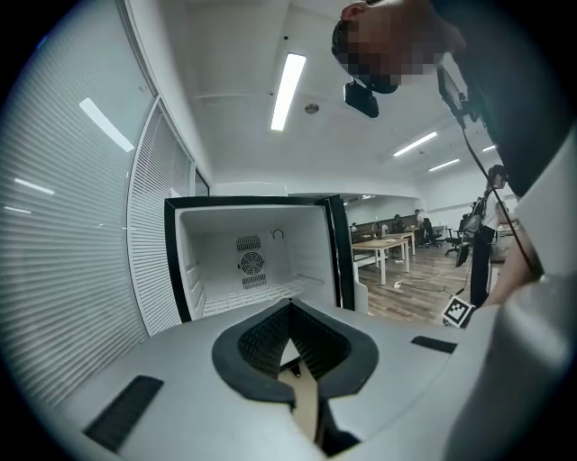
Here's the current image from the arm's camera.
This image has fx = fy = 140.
<question>What is the depth value of the surface at column 283, row 132?</question>
<answer>2.7 meters.</answer>
<question>Depth comparison between the surface at column 370, row 266 and the surface at column 273, row 324: which is farther?</question>
<answer>The surface at column 370, row 266.</answer>
<question>depth from camera for the surface at column 285, row 165</question>
<answer>3.1 meters.</answer>
<question>Give the 3D distance separating the surface at column 401, row 139 and the surface at column 283, row 132.</question>
<answer>3.3 meters.</answer>
